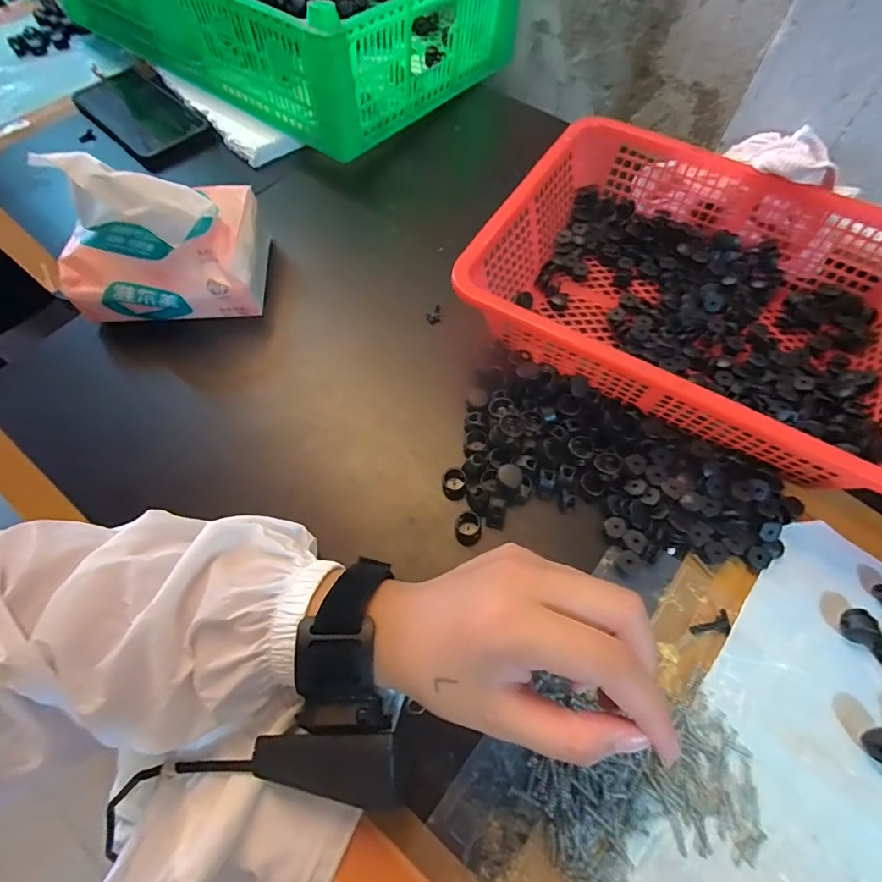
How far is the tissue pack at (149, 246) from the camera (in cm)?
35.5
